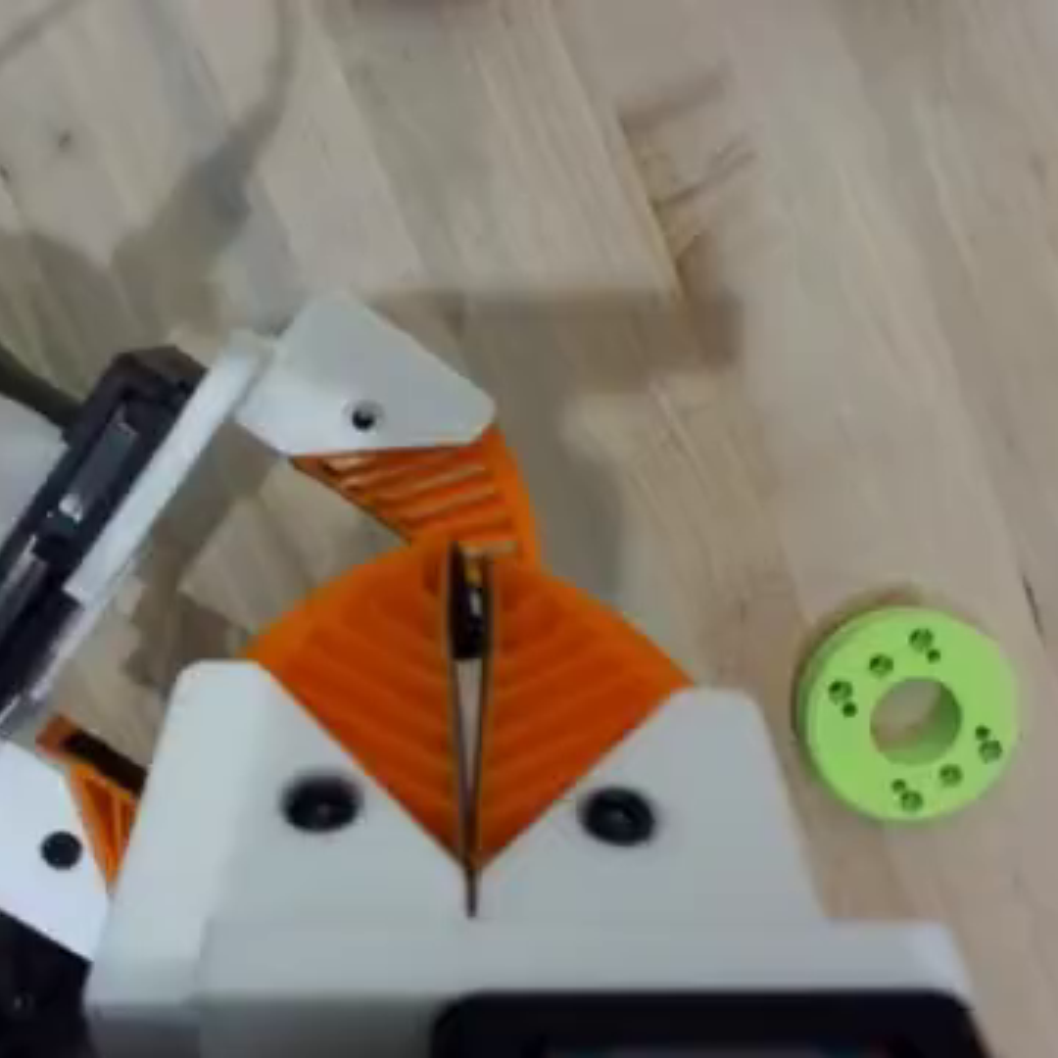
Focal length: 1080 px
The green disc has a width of 9 cm.
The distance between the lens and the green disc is 44 cm.
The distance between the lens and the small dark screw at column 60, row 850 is 27 cm.
